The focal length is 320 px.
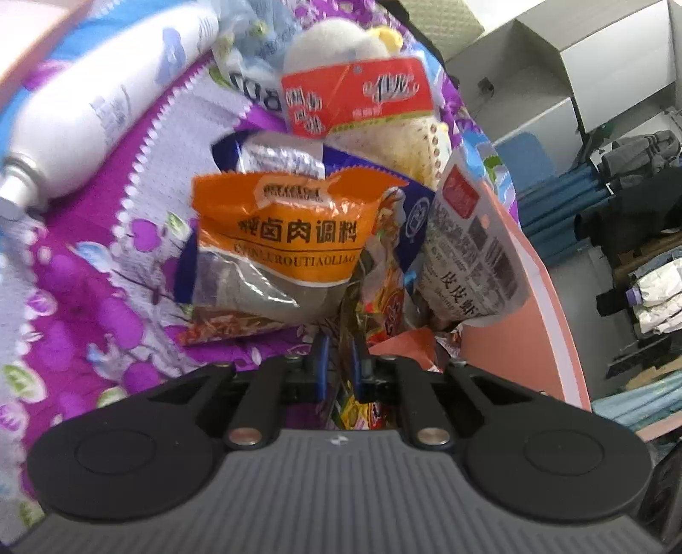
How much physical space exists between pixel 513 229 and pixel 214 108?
0.405 metres

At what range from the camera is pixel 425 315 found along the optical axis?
0.244m

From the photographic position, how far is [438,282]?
22.3cm

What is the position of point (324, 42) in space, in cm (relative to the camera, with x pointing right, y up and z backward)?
(-1.4, 19.8, -23.0)

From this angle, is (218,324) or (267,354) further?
(267,354)

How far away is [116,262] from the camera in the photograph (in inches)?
5.02

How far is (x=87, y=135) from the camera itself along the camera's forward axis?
101 millimetres

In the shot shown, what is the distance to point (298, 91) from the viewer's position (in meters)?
0.179

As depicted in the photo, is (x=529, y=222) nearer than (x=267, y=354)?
No

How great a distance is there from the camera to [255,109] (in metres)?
0.262

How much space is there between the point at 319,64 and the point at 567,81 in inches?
75.47

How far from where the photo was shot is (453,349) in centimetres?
26.9

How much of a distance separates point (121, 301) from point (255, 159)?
9.7 centimetres

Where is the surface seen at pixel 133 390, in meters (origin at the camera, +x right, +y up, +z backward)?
(-0.083, -0.049, -0.101)

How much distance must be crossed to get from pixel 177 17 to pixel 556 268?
2636 millimetres

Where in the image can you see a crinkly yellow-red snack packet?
[362,411]

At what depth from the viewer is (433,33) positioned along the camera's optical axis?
4.634 ft

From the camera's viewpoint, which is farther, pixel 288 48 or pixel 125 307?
pixel 288 48
